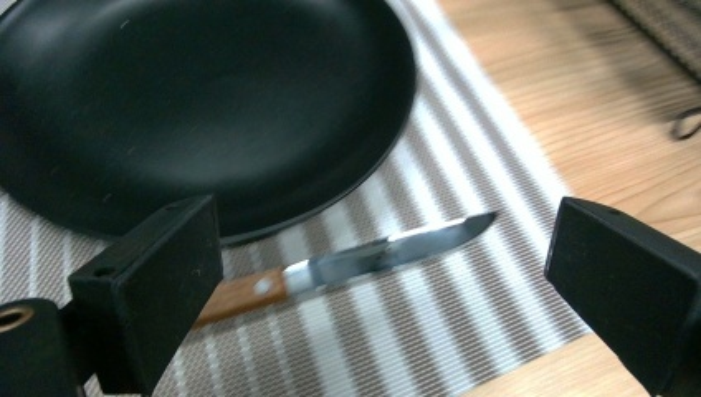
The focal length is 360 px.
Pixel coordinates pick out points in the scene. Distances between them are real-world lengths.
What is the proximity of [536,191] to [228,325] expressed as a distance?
16.4 centimetres

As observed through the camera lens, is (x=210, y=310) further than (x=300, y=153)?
No

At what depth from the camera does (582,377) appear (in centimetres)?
14.7

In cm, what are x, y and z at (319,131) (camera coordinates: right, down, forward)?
(-1.6, -3.5, 18.8)

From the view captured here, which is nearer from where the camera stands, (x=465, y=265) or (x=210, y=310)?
(x=210, y=310)

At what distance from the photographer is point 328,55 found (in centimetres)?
21.2

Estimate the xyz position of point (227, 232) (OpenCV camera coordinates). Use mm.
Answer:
(-49, 13, 143)

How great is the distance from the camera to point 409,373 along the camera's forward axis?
0.145 m

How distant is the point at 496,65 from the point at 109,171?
9.06 inches

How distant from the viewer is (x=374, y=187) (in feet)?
0.603

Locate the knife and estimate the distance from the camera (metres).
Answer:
(348,268), 0.159 metres

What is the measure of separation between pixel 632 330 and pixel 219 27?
0.241m

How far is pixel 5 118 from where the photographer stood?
0.163 meters

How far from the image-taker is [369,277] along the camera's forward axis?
0.162m

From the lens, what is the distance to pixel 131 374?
0.061 metres

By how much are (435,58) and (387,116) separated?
0.270 ft

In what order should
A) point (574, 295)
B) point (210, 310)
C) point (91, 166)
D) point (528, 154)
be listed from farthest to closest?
point (528, 154), point (91, 166), point (210, 310), point (574, 295)

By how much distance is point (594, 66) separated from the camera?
0.238 m
